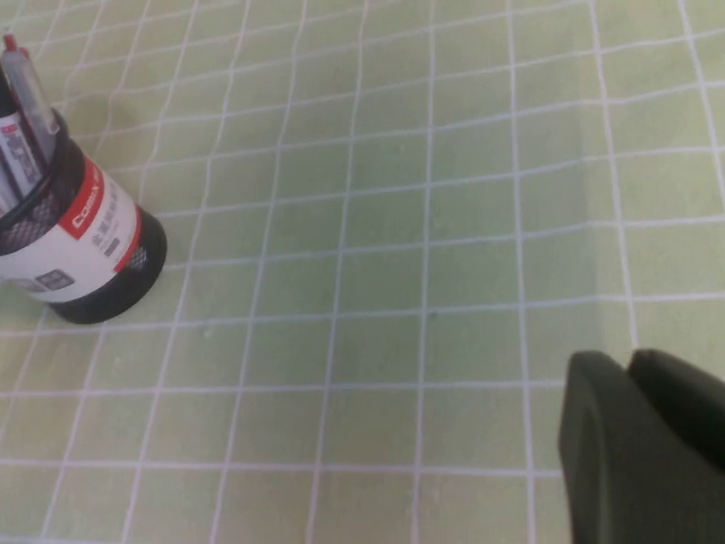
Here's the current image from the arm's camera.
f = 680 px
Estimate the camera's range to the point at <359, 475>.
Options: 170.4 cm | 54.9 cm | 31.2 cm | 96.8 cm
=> 31.2 cm
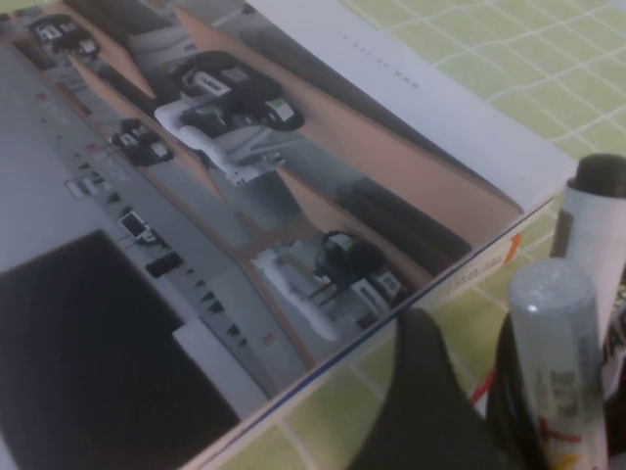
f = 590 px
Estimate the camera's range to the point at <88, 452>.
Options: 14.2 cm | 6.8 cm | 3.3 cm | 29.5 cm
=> 14.2 cm
